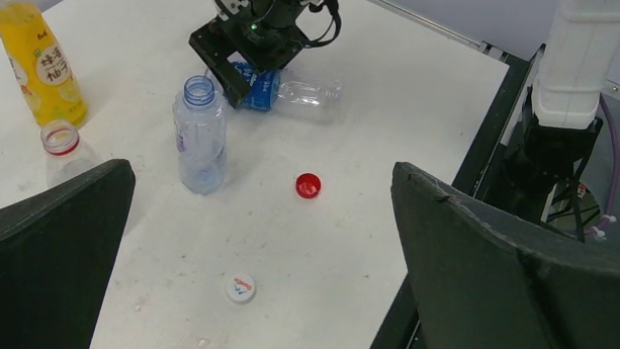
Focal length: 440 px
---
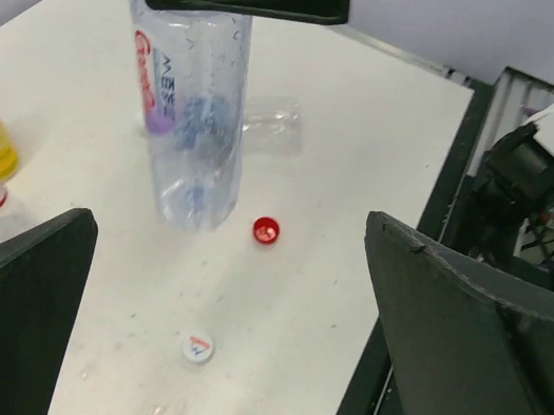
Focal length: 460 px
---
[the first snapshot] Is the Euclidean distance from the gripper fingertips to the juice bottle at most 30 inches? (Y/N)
Y
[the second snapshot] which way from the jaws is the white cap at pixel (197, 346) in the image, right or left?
left
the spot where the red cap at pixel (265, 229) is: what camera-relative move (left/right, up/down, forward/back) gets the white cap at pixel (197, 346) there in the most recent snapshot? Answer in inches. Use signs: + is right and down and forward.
(+2.8, -4.2, +3.4)
